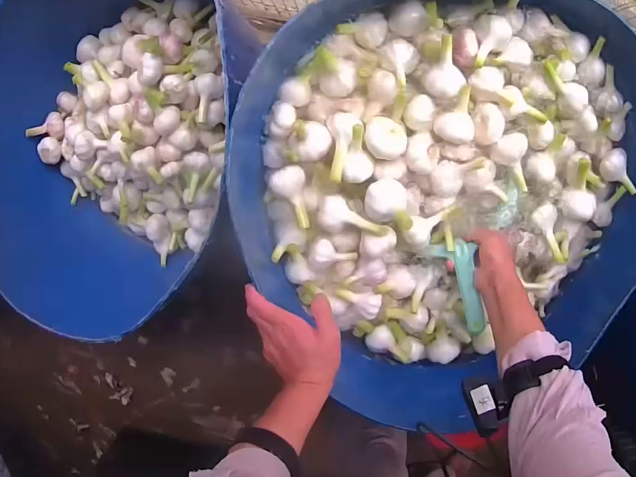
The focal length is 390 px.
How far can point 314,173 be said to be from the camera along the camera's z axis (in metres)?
0.492

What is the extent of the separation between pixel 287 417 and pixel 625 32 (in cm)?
61.9

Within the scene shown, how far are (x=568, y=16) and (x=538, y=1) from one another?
4.8cm

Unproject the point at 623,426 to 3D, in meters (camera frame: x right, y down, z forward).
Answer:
(0.561, 0.391, 0.503)

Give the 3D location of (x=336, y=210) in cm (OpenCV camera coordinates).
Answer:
(2.4, -3.7, 50.6)

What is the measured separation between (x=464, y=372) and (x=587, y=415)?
1.016ft

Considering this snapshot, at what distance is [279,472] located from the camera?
1.018 feet

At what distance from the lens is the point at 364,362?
0.581m

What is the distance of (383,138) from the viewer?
0.449 meters

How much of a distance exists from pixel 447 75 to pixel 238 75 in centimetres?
25.1

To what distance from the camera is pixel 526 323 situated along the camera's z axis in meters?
0.392

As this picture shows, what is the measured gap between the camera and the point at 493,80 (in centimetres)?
43.0

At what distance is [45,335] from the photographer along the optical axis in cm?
109.5

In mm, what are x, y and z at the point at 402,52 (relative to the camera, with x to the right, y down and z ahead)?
(102, -227, 429)

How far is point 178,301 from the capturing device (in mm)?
994

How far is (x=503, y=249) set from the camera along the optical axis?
1.501 feet
